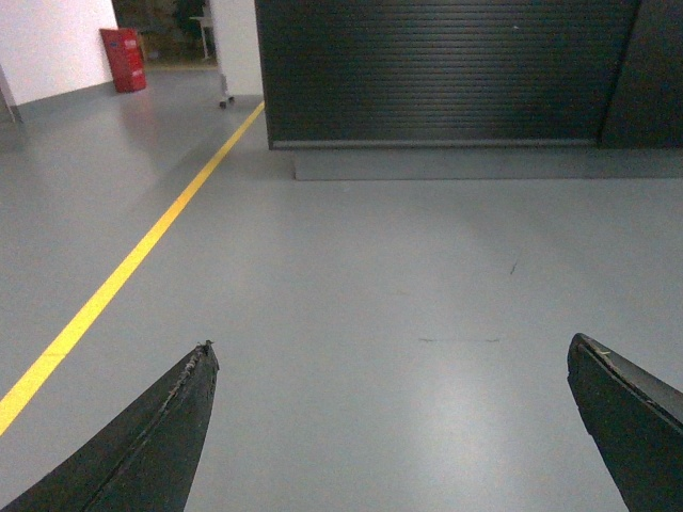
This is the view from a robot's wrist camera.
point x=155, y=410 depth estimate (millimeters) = 77
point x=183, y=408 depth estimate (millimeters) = 82
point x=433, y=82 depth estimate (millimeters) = 1662
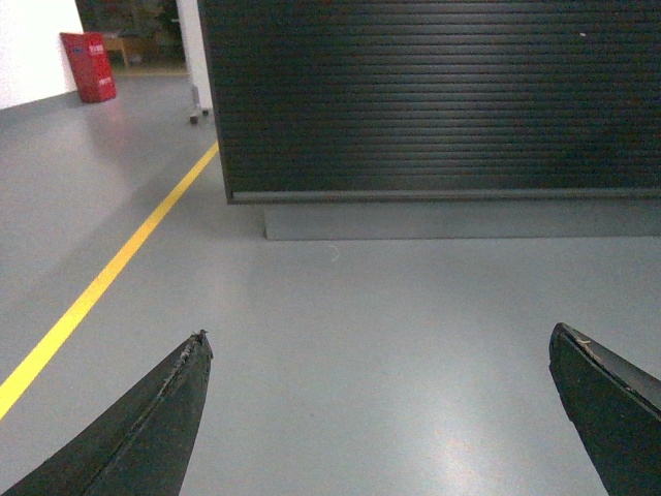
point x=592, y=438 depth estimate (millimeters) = 85
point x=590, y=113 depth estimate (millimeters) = 1081
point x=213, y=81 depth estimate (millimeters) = 1072
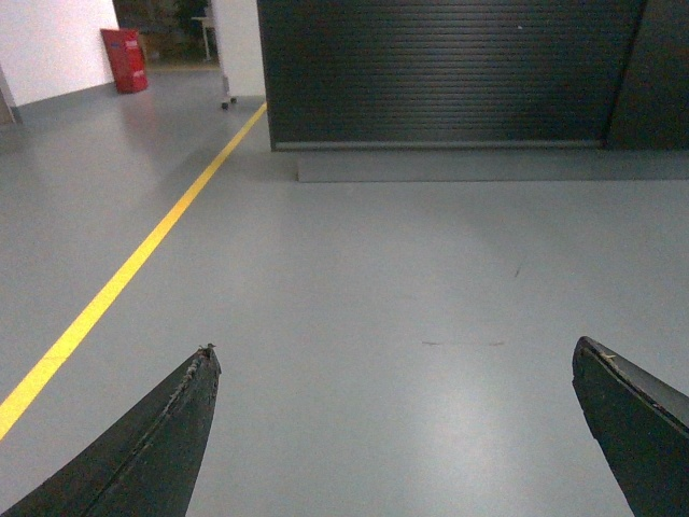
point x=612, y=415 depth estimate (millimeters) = 85
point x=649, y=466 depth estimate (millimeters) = 77
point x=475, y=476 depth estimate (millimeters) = 718
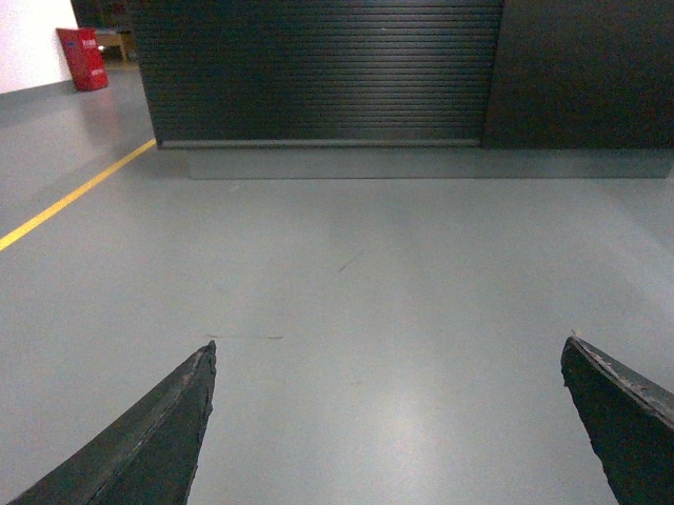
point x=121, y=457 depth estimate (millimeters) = 67
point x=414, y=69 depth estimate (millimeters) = 1611
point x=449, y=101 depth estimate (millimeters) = 1661
